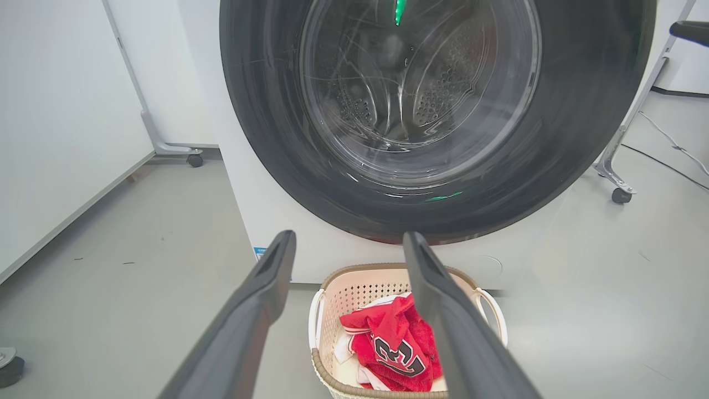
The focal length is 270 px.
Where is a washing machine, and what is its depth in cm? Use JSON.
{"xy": [417, 115], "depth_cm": 41.5}
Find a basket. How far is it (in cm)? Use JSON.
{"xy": [358, 284], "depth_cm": 51.4}
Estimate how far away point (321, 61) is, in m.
0.367
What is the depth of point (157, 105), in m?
0.986
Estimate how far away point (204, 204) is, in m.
0.901
